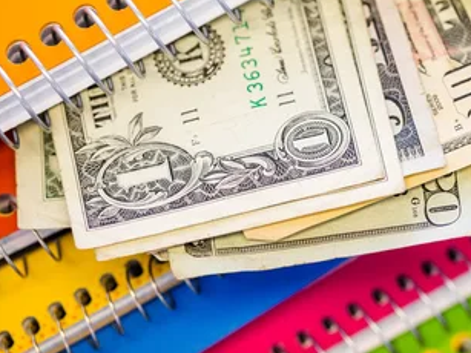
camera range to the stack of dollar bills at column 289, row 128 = 307 millimeters
